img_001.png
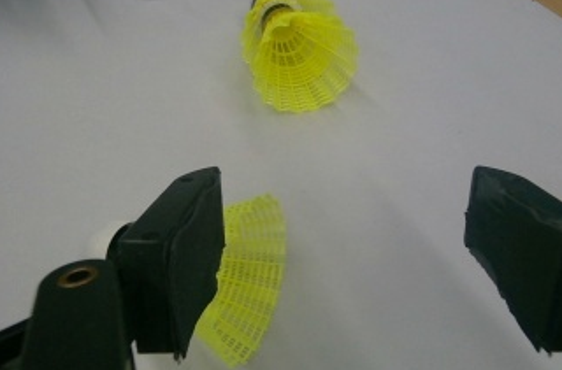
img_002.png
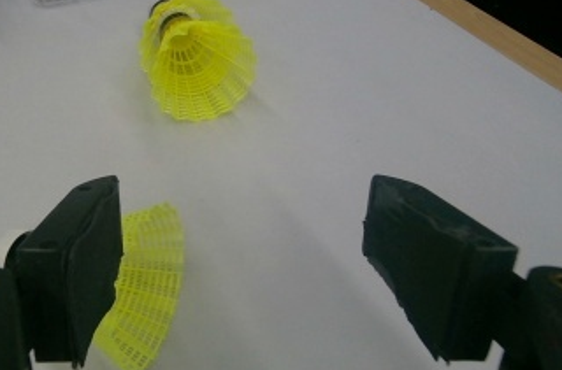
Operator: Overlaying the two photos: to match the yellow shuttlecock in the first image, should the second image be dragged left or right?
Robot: Right
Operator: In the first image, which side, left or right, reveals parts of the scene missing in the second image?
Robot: Left
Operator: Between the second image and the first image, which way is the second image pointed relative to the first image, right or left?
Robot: Right
